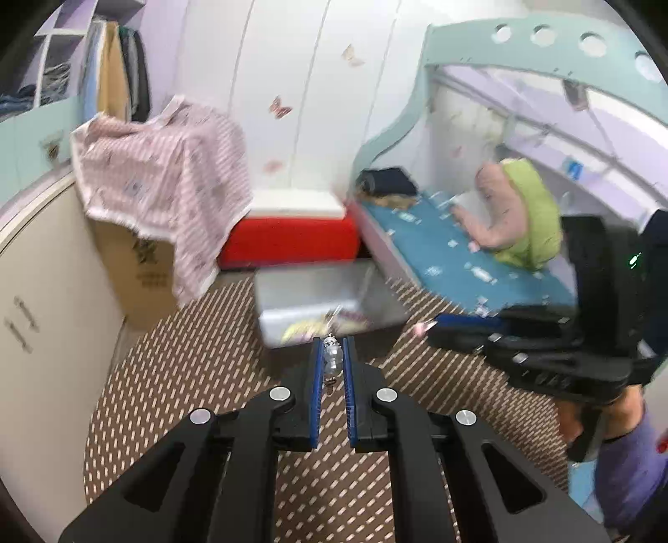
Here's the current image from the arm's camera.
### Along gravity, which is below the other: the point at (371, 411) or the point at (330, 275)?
It's the point at (330, 275).

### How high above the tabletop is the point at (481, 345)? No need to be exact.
Its height is 132 millimeters.

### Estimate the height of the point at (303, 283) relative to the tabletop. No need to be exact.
It's 46 millimeters up.

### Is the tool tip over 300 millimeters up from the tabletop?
nope

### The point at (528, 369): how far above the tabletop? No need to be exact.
It's 153 millimeters up.

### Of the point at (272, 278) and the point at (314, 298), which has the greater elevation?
The point at (272, 278) is higher.

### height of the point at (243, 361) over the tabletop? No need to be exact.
Its height is 0 millimeters.

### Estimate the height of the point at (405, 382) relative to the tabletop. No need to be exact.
It's 0 millimeters up.

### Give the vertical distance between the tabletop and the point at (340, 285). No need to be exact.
Its height is 35 millimeters.

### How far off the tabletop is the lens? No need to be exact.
It's 236 millimeters up.

